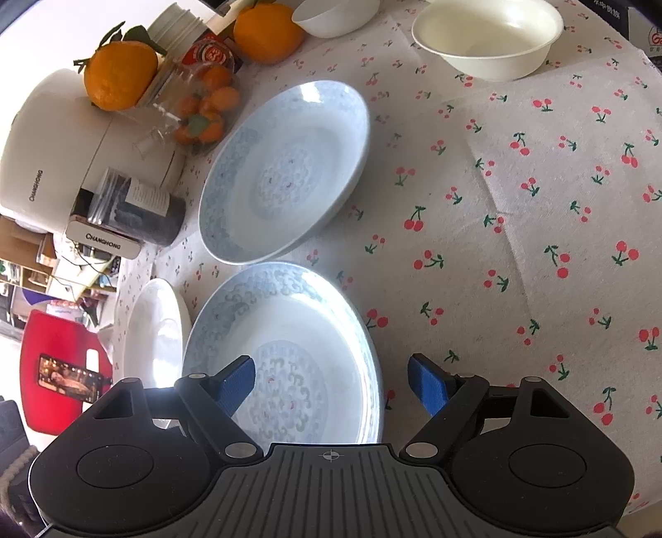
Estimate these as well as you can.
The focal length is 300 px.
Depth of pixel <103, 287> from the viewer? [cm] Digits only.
131.8

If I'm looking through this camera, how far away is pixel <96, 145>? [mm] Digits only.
286

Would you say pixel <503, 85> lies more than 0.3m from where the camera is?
No.

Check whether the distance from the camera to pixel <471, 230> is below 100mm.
No.

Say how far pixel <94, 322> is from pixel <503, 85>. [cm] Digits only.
214.8

